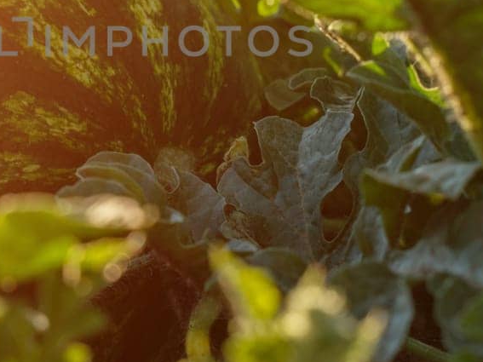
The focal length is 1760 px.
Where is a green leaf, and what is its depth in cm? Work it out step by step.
Position in the image: (290, 178)
Endpoints: (256, 245), (337, 91)
Span in pixels = √((337 - 256)² + (245 - 91)²) = 174 px
Actual span ≈ 8.9 cm
Depth = focal length · actual span / span in pixels = 1760 · 8.9 / 174 = 90.0 cm
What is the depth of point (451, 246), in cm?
78.3
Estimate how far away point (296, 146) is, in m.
0.921
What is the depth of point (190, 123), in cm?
103.5
